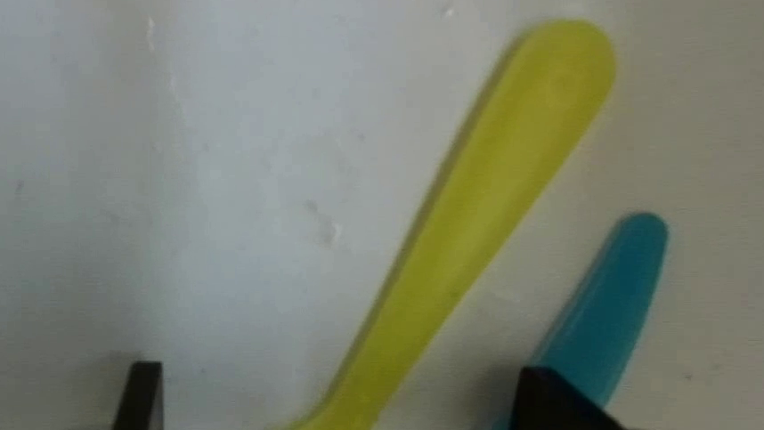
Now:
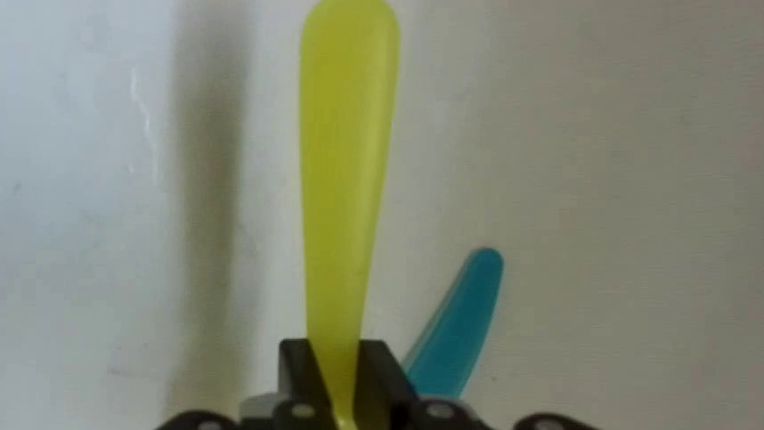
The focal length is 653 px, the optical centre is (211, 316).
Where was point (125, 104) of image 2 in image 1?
[142, 62]
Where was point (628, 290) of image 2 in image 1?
out of view
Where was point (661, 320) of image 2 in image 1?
out of view
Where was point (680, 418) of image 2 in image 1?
out of view
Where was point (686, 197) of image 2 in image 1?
out of view
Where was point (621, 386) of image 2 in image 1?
out of view
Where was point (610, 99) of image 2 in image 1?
out of view
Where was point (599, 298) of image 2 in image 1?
out of view
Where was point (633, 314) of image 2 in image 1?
out of view
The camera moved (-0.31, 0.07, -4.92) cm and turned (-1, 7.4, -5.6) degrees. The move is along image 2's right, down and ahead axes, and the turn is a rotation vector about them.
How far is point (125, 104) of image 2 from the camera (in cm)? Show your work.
Same point in image 1: (142, 62)
Lens distortion: small
Without the rotation = (142, 62) rotated by (1, -7.4, 5.6) degrees = (81, 34)
Parallax in y = 34 - 104 = -70 px
Pixels from centre = 34 - 316 = -282 px
Depth = (focal length * move down - pixels from centre * move ahead) / parallax = (653 * 0.07 - (-282) * (-4.92)) / (-70) = (45.71 - 1387.44) / (-70) = -1341.73 / (-70) = 19.2 cm
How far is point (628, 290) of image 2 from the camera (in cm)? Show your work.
Same point in image 1: out of view, so can't triangulate
Depth ≈ 22.1 cm
